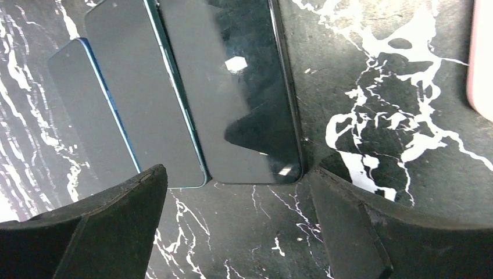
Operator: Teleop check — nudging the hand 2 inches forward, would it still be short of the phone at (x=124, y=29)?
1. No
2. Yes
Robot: 2. Yes
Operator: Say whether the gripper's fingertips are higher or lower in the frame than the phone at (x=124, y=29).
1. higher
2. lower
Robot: 2. lower
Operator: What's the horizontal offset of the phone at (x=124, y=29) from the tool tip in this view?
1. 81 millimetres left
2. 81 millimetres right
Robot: 1. 81 millimetres left
